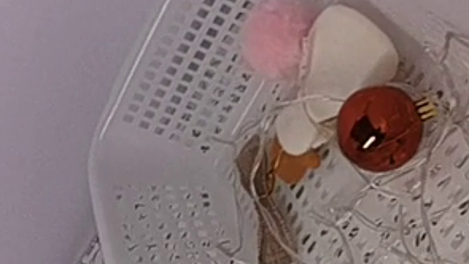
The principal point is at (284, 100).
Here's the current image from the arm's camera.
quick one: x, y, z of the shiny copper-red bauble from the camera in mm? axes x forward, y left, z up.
(279, -50, -9)
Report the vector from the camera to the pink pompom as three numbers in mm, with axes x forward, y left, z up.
(371, 6, 50)
